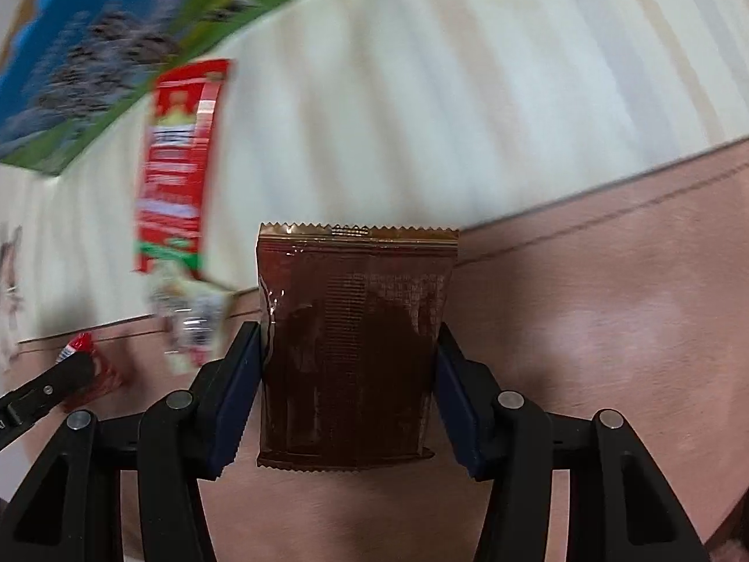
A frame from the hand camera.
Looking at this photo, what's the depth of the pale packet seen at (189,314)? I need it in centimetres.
I'd say 19.1 centimetres.
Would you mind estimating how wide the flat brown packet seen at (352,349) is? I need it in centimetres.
Best guess: 5.2 centimetres.
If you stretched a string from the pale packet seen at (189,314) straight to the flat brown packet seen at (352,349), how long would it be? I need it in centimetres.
Roughly 12.8 centimetres.
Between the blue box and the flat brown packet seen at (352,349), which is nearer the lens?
The flat brown packet is closest.
